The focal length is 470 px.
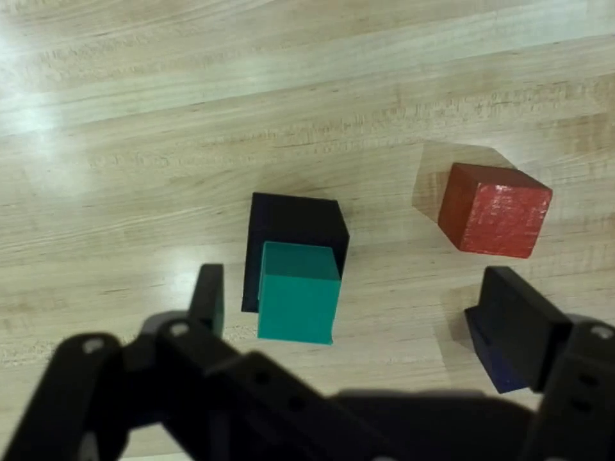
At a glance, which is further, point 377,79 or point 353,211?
point 353,211

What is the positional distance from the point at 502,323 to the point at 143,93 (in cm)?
28.6

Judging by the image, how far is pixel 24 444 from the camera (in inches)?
2.94

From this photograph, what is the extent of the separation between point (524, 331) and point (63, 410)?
119mm

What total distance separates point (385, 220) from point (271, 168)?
0.10m

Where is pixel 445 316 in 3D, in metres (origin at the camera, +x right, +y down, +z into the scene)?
(0.119, 0.075, 0.421)

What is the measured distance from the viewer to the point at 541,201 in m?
0.32

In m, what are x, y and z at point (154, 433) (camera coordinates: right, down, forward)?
(-0.160, 0.211, 0.477)

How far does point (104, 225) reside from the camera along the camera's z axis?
0.37m

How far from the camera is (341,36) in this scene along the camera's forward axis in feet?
1.06

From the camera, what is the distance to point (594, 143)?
36.3 cm

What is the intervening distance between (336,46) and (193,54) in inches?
3.90

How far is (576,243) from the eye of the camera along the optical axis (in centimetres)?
39.7

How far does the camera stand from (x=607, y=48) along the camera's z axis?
337mm

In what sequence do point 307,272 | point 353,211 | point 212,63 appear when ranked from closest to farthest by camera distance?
1. point 307,272
2. point 212,63
3. point 353,211

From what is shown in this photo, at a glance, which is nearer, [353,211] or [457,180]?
[457,180]

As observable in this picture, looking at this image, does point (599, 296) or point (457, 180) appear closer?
point (457, 180)

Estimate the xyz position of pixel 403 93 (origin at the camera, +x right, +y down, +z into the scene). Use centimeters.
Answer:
(6.7, -9.7, 34.2)

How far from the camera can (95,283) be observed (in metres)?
0.40

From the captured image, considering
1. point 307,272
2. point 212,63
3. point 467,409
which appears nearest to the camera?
point 467,409

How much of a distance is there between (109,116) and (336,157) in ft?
0.56

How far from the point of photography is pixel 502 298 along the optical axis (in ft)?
0.49
